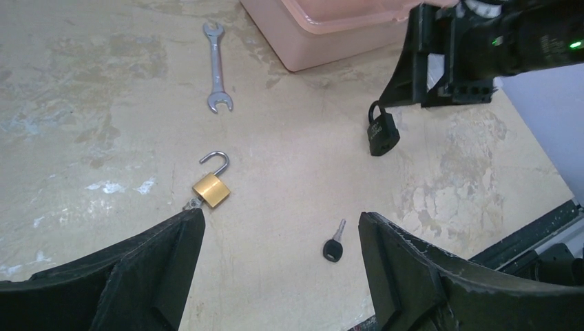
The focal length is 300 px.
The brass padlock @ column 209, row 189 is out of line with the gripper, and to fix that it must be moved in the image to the right.
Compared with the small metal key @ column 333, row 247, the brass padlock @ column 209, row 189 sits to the left in the photo.
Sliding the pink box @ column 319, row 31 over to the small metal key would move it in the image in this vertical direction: down.
